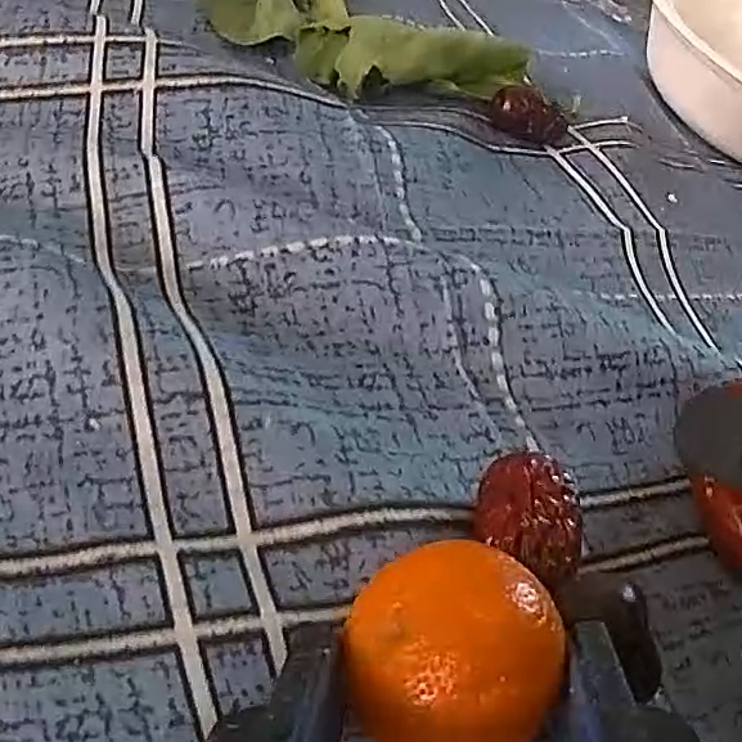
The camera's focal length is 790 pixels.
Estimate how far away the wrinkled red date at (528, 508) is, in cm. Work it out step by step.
Real size ≈ 2.4 cm
Opposite edges: (481, 477), (585, 547)
Apparent size = √((585 - 481)² + (547 - 477)²) = 125 px
Depth = focal length × real size / apparent size = 790 × 2.4 / 125 = 15.2 cm
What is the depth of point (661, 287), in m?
0.237
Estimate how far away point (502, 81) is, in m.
0.272
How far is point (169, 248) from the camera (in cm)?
16.6
